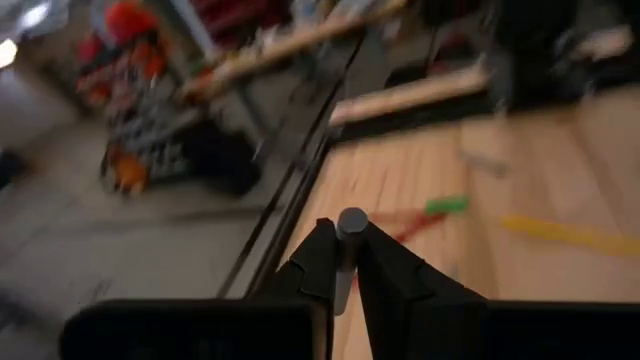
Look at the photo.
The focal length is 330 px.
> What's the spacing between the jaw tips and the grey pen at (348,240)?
2.0 cm.
